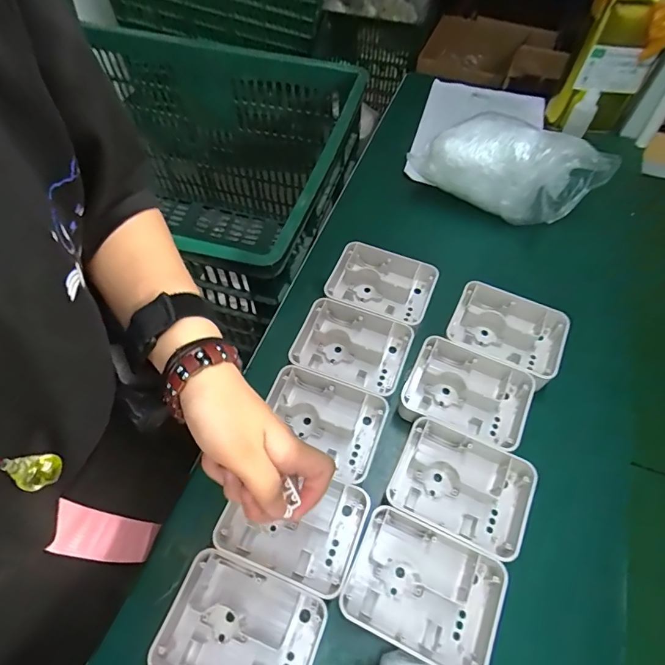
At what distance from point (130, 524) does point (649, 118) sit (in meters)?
0.839

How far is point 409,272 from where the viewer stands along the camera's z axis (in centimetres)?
56.5

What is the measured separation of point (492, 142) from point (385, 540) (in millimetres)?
483

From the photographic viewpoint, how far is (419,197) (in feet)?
2.443

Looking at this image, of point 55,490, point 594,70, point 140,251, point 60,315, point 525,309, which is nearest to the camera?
point 60,315

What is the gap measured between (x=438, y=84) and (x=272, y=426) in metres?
0.778

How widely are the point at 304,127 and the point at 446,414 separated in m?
0.643

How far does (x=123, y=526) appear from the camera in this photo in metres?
0.337

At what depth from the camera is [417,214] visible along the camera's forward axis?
0.783 m

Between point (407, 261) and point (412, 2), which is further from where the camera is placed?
point (412, 2)

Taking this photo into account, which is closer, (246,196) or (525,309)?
(525,309)

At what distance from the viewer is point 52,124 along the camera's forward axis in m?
0.200

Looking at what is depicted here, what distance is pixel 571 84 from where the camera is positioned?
625 millimetres

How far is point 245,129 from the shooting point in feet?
2.976

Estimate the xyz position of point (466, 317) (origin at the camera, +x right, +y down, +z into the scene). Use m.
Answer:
(0.164, -0.018, 0.526)

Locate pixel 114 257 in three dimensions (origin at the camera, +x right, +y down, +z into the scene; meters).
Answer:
(-0.144, -0.049, 0.283)

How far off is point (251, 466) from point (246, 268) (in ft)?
1.202

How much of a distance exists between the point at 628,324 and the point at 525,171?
2.328 feet

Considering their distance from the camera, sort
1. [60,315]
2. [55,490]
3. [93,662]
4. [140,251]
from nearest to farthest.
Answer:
1. [60,315]
2. [55,490]
3. [140,251]
4. [93,662]

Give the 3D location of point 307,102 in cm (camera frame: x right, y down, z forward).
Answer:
(-4.6, -43.2, 80.5)

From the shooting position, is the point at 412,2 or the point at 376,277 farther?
the point at 412,2

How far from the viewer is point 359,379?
0.509 metres

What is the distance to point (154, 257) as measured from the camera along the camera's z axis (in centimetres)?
29.7
